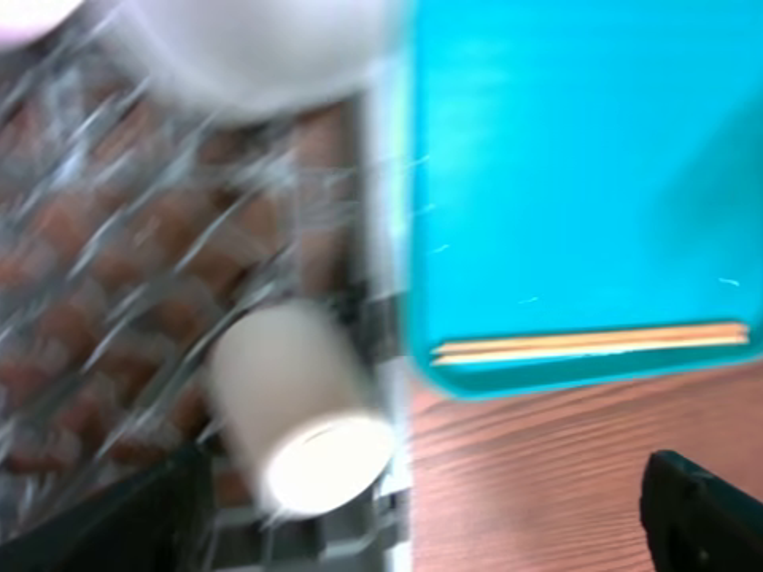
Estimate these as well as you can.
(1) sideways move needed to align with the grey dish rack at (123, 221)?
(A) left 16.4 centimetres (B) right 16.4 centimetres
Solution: (A)
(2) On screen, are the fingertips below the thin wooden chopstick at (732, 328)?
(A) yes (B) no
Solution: (A)
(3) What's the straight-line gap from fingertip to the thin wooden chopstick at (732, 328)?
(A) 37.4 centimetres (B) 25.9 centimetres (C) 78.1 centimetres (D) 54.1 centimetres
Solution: (A)
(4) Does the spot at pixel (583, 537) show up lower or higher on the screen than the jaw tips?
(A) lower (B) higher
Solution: (A)
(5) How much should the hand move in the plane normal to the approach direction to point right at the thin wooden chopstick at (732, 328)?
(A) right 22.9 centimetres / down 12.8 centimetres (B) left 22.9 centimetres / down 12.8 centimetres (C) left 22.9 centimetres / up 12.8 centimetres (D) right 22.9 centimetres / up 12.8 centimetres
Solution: (A)
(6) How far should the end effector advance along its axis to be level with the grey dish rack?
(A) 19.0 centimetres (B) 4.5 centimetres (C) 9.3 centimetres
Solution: (A)
